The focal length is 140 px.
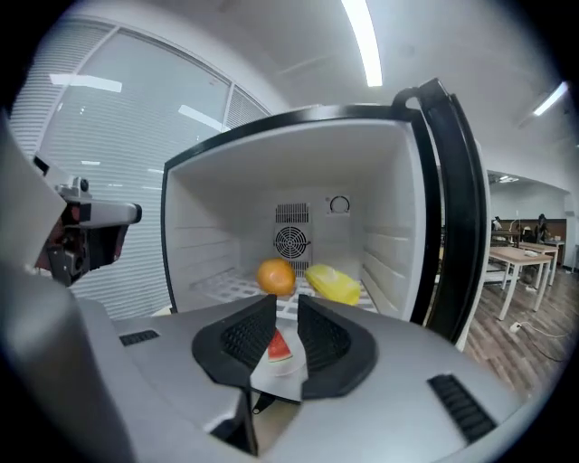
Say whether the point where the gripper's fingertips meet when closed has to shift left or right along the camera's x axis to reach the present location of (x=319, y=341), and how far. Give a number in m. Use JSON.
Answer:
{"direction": "right", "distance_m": 0.027}

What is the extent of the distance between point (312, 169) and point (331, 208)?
12.8cm

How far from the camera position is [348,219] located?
1.013ft

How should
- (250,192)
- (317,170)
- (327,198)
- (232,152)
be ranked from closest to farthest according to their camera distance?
(232,152), (317,170), (327,198), (250,192)

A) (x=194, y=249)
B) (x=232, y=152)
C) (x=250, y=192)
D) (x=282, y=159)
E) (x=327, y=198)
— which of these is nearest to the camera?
(x=232, y=152)

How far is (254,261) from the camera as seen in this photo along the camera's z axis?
0.39m

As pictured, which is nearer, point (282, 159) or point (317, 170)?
point (282, 159)

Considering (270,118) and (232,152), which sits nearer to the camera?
(270,118)

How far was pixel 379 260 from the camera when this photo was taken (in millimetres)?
188

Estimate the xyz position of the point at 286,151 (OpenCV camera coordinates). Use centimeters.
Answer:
(-0.4, -10.2, 16.7)

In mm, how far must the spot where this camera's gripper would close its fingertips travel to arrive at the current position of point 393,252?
141

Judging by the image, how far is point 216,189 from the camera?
316 millimetres

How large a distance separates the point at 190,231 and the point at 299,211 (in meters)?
0.26

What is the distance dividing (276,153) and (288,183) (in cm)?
13.1

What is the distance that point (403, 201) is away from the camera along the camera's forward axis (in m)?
0.12

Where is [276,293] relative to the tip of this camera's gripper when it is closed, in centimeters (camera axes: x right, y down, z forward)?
(-1.5, 5.7, 11.0)

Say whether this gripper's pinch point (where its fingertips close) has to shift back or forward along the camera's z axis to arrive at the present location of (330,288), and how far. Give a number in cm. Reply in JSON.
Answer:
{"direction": "forward", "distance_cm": 8.8}

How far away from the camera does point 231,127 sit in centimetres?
92.6

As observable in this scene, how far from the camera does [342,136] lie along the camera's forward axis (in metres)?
0.13

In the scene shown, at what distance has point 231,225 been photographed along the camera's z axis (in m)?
0.38

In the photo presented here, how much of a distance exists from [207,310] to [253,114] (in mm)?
1655

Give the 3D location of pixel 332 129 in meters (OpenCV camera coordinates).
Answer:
(0.046, -0.104, 0.122)

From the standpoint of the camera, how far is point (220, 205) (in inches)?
13.09

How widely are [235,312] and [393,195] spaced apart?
0.19 metres

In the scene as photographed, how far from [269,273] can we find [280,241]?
0.13 metres

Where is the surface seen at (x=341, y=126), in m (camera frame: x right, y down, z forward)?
(0.054, -0.106, 0.117)
